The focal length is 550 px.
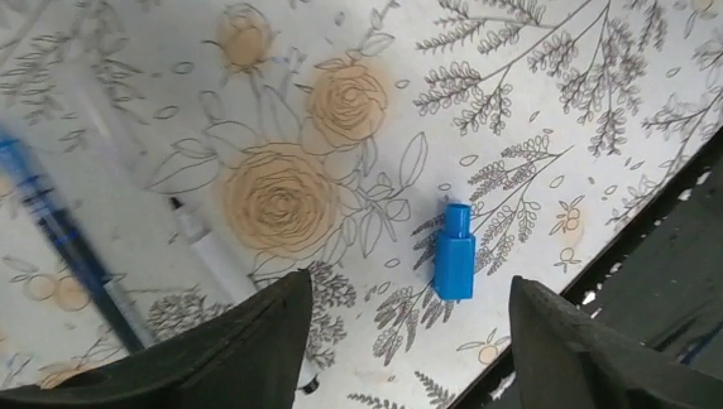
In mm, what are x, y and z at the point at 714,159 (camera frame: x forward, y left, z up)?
(208, -143, 18)

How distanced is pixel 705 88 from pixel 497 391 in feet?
0.486

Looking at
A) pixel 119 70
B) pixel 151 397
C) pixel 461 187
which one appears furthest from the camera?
pixel 461 187

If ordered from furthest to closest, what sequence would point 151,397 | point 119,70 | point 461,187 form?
point 461,187 > point 119,70 > point 151,397

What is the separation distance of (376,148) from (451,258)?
0.048 metres

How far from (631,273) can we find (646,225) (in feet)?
0.068

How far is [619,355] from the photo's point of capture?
8.5 cm

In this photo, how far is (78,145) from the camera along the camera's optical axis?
18.5cm

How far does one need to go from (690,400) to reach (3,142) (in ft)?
0.634

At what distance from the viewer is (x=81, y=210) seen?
18.9 cm

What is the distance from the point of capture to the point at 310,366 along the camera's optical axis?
0.207m

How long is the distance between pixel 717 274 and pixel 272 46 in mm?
202

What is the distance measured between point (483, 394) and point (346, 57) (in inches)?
5.75

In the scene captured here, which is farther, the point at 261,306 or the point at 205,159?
the point at 205,159

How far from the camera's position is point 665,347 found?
8.82 inches

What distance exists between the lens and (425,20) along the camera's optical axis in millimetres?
186

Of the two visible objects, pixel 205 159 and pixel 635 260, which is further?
pixel 635 260

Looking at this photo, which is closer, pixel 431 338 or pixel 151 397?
pixel 151 397

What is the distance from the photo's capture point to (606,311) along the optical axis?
217mm

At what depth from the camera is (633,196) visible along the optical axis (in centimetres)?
20.8

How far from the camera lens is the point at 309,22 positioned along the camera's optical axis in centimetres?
18.3

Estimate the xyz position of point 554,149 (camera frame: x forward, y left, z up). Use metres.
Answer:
(0.201, -0.073, 0.021)

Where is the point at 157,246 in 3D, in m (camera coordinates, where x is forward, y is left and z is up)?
(0.195, 0.070, -0.015)
